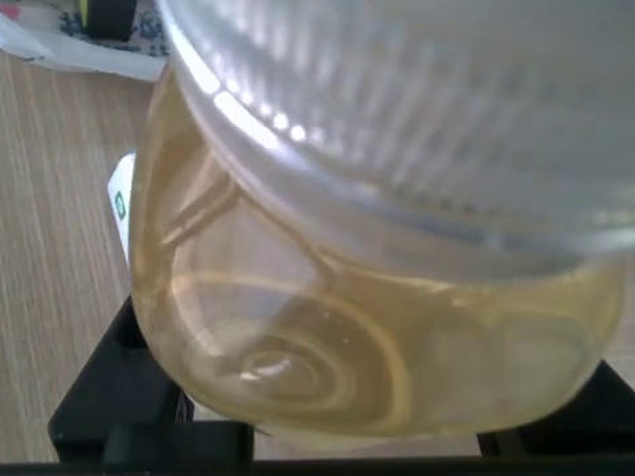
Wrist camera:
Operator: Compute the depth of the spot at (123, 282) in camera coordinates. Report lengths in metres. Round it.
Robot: Approximately 0.30 m.
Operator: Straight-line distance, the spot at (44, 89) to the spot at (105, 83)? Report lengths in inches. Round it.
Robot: Approximately 2 in.
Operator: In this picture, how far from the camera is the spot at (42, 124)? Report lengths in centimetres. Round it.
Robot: Approximately 30 cm.
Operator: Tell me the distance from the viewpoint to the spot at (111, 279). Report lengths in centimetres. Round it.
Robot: Approximately 29 cm.
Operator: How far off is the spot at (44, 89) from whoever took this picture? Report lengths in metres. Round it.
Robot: Approximately 0.31 m.
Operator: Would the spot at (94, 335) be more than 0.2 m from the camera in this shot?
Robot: Yes.
